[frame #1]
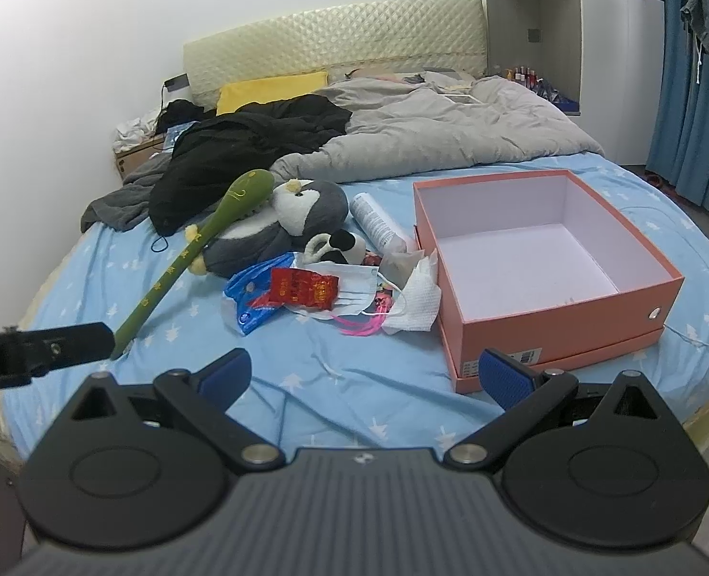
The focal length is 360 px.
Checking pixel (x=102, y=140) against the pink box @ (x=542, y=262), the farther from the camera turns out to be pixel (x=102, y=140).
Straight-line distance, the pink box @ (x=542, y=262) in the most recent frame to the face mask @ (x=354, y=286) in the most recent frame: 12.6 in.
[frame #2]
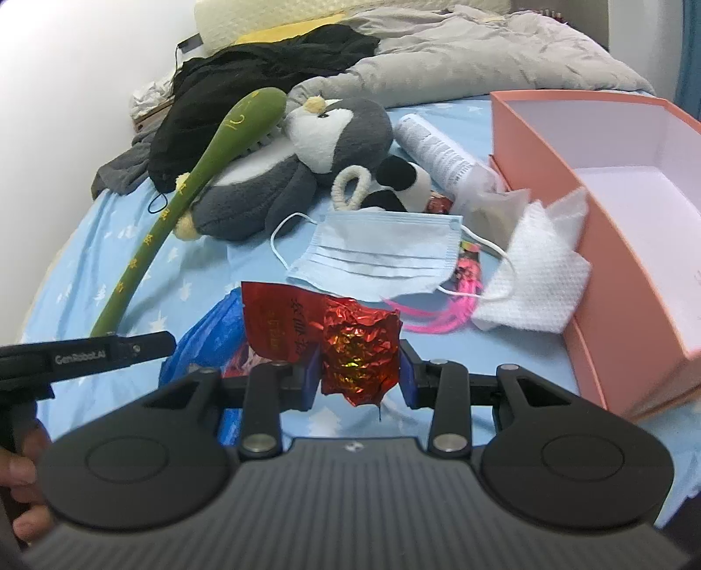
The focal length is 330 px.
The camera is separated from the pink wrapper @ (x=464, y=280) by 10.7 in.
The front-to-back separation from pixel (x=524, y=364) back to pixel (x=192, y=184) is 5.2 in.
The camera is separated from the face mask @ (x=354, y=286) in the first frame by 21.1 in.
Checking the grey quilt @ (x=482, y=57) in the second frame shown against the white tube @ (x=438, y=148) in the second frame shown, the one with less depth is the white tube.
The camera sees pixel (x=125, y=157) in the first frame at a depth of 66.2 in.
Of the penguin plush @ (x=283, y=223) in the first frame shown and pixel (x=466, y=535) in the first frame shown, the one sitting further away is the penguin plush @ (x=283, y=223) in the first frame shown.
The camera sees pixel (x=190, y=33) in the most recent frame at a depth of 56.4 in.
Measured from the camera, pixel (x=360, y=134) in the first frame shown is 34.1 in away.
